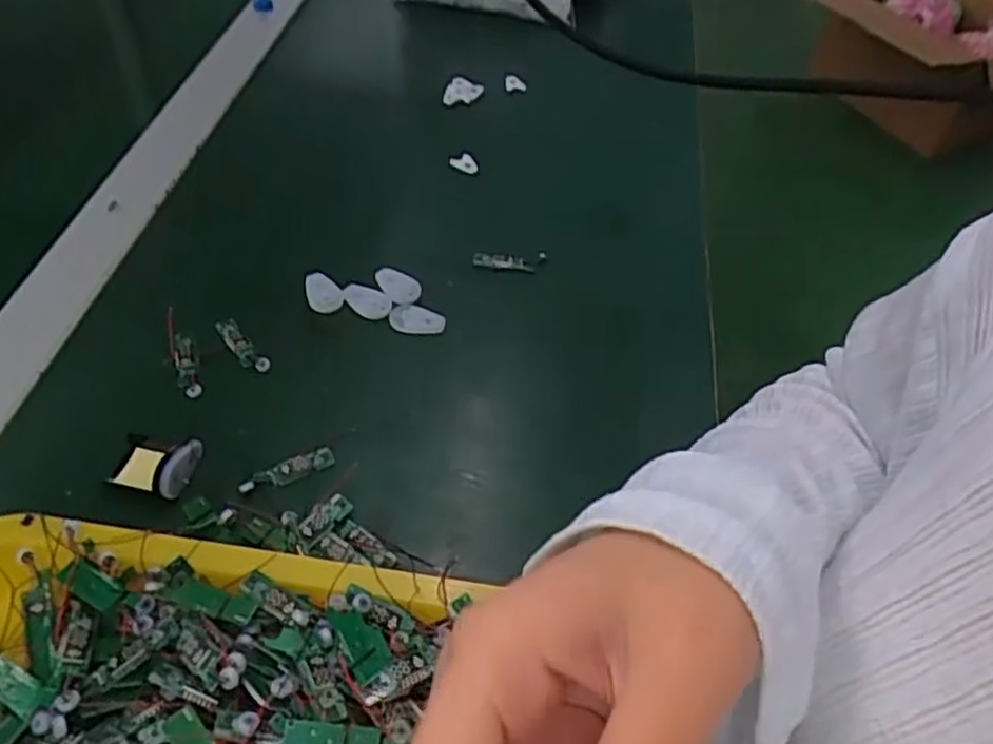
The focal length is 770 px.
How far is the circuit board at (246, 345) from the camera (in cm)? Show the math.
Edge pixels: (219, 321), (265, 373)
Physical size ≈ 4.3 cm
Apparent size = √((265 - 219)² + (373 - 321)²) = 69 px
Depth = focal length · physical size / apparent size = 770 · 4.3 / 69 = 48.0 cm
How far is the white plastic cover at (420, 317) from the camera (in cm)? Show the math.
Edge pixels: (388, 316), (446, 322)
Physical size ≈ 3.7 cm
Apparent size = √((446 - 388)² + (322 - 316)²) = 58 px
Depth = focal length · physical size / apparent size = 770 · 3.7 / 58 = 49.1 cm
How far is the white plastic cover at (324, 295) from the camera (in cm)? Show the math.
Edge pixels: (321, 272), (321, 314)
Physical size ≈ 2.7 cm
Apparent size = 314 - 272 = 42 px
Depth = focal length · physical size / apparent size = 770 · 2.7 / 42 = 49.5 cm
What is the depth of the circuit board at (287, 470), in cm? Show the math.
Edge pixels: (239, 491), (333, 452)
Physical size ≈ 5.5 cm
Apparent size = √((333 - 239)² + (491 - 452)²) = 102 px
Depth = focal length · physical size / apparent size = 770 · 5.5 / 102 = 41.5 cm
